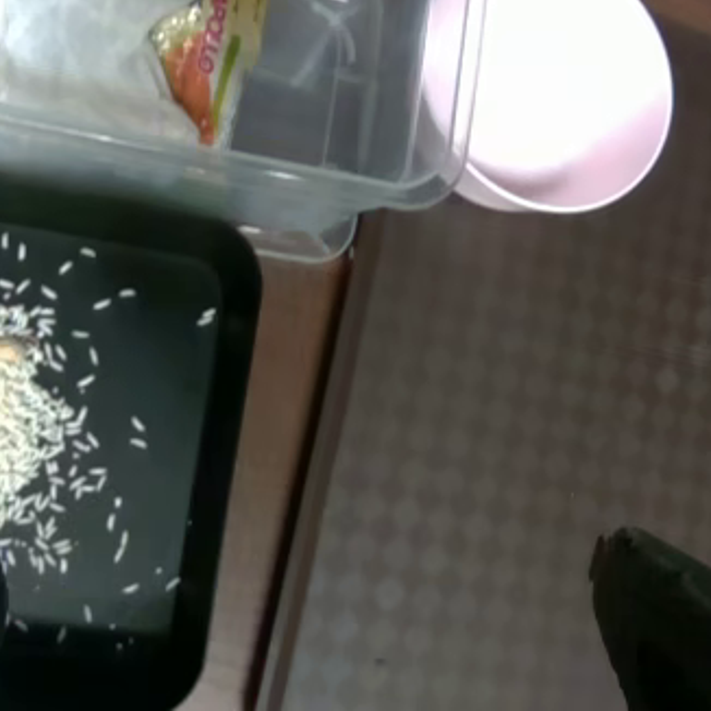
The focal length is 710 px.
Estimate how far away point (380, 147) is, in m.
0.294
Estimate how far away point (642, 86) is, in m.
0.320
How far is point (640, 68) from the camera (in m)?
0.319
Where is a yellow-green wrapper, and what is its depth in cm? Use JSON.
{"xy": [212, 25], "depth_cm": 27.9}
